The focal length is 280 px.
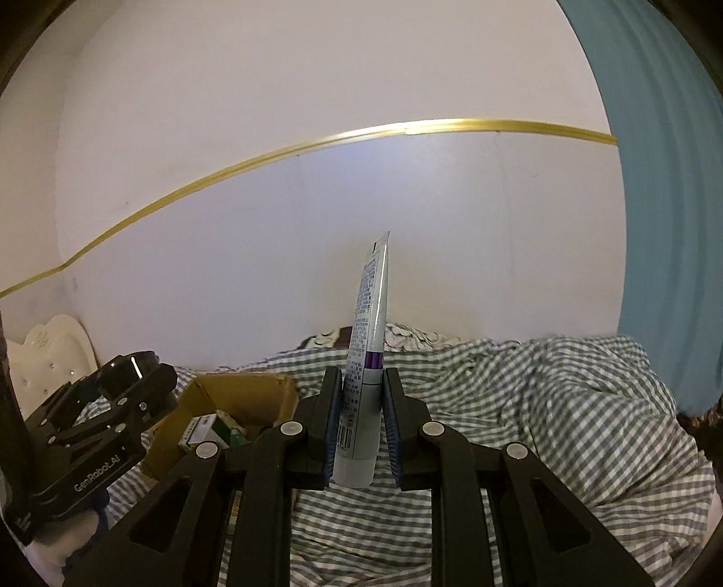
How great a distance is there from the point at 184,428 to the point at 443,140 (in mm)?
730

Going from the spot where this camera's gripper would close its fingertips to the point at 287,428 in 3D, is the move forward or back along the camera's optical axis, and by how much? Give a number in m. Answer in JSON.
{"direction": "back", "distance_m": 0.054}

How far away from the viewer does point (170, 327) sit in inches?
26.84

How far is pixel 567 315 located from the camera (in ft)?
1.65

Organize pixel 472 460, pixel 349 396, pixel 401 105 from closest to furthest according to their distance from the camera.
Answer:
pixel 472 460 → pixel 349 396 → pixel 401 105

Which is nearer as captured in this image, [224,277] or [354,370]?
[354,370]

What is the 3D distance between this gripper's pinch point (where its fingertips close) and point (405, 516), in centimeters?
36.4

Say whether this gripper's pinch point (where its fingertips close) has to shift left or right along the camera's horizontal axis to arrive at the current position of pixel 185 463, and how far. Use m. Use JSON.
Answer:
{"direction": "left", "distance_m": 0.048}

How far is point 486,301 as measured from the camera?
1.723 ft

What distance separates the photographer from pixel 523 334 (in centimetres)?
53.4

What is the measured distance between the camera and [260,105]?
0.45 metres

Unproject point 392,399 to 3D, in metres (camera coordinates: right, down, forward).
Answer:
(0.011, 0.035, 0.097)

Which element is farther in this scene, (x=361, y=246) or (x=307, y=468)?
(x=361, y=246)

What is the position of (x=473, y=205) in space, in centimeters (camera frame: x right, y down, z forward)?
(20.9, -18.2, 47.0)

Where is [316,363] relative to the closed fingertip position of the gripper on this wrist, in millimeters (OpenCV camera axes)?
(-85, 76, 377)

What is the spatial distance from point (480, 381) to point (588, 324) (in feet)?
1.07

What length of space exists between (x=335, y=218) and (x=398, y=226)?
12.2 cm

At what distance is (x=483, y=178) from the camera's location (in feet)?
1.47

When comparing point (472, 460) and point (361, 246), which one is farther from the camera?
point (361, 246)

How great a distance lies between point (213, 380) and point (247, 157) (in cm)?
46.7

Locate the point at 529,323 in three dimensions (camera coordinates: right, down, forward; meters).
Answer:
(0.363, 0.046, 0.524)

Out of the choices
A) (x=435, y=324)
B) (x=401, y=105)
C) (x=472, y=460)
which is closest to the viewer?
(x=472, y=460)

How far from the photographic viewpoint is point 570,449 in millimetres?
264

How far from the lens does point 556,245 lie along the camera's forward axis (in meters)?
0.46

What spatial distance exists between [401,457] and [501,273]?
51.7 cm

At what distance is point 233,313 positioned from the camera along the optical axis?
24.55 inches

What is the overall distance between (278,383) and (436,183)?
1.539 ft
